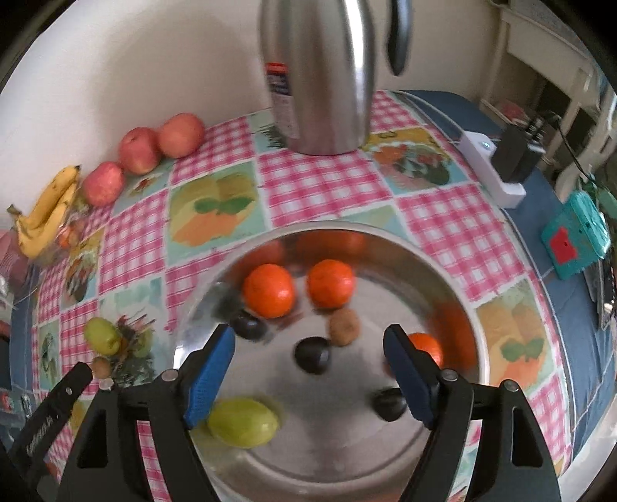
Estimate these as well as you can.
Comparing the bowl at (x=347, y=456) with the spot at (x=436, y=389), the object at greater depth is the bowl at (x=347, y=456).
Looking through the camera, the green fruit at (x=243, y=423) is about 12.5 cm away.
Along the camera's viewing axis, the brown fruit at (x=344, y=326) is 15.8 cm out.
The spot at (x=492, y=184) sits 20.8 cm from the camera.
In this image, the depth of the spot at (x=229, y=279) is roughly 17.7 cm.
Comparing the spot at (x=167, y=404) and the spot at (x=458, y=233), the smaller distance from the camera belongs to the spot at (x=167, y=404).
